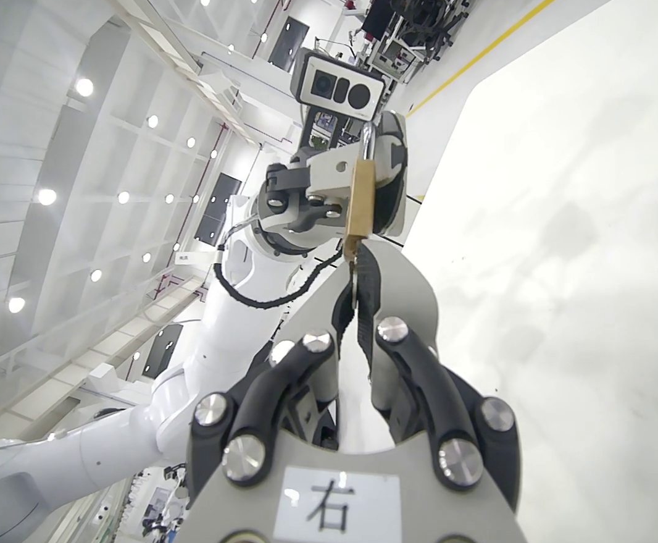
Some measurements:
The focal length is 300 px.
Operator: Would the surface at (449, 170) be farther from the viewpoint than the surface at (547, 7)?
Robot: No.
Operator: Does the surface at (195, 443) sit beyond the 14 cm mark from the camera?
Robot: No.
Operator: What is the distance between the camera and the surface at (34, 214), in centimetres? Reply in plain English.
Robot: That's 299 cm.
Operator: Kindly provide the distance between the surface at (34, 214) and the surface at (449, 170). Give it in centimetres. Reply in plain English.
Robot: roughly 414 cm
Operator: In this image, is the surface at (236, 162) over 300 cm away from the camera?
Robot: Yes.
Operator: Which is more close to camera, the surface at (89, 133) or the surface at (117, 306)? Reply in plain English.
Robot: The surface at (89, 133) is nearer.
